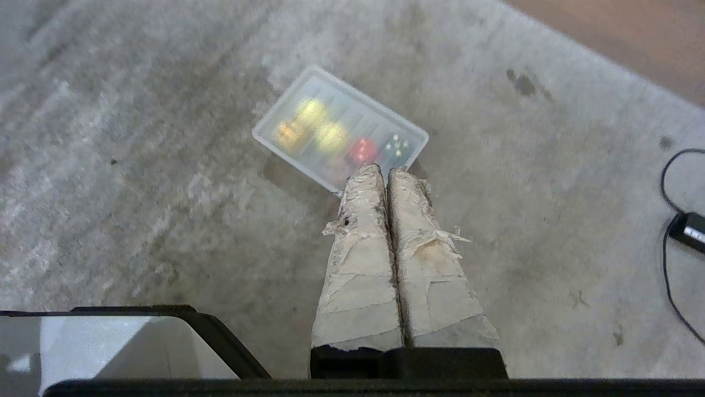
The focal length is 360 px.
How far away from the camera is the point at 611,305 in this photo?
0.594 meters

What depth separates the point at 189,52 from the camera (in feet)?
2.553

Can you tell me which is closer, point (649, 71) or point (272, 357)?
point (272, 357)

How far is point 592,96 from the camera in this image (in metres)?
0.698

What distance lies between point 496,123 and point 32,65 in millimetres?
1019

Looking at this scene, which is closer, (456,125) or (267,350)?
(267,350)

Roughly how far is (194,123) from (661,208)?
35.71 inches

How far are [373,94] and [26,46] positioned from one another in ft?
2.643

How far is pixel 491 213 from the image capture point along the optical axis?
64.6 cm

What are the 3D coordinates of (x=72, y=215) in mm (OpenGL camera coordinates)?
(-551, -33, -689)

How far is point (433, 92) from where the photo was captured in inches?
28.26

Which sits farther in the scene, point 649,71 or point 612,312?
point 649,71

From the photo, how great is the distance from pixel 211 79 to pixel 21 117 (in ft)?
1.373

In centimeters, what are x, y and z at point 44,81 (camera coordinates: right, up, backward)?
(-68.4, 26.0, -77.9)

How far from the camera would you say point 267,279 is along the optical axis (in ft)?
2.084

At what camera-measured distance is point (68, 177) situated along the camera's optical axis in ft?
2.339

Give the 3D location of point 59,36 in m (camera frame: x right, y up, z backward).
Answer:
(-0.679, 0.375, -0.811)

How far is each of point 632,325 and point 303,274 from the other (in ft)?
1.844

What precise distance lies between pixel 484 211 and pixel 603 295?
0.239 m

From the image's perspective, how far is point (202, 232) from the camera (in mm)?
665

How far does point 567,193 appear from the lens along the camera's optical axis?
0.648 metres

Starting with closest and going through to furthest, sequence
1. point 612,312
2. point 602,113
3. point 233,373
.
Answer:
point 233,373 → point 612,312 → point 602,113

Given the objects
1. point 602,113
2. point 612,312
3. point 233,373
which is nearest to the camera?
point 233,373
